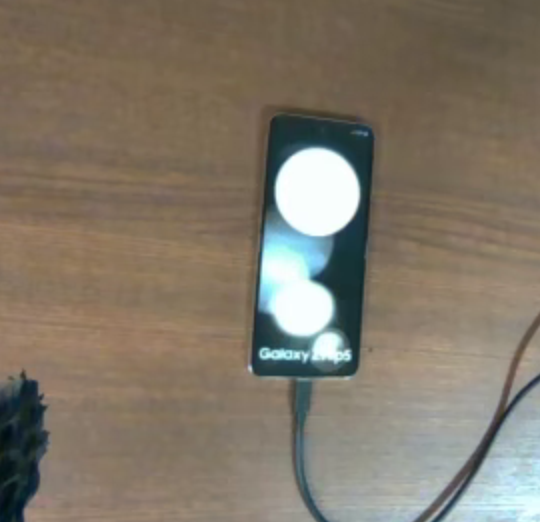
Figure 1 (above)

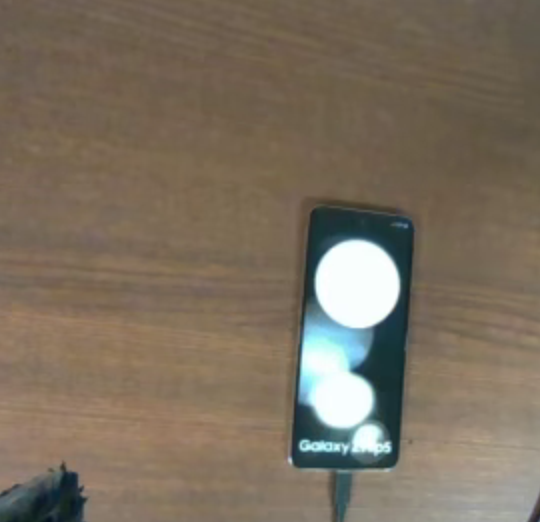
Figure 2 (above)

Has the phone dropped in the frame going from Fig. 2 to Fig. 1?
No.
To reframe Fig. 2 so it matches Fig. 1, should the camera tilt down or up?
Down.
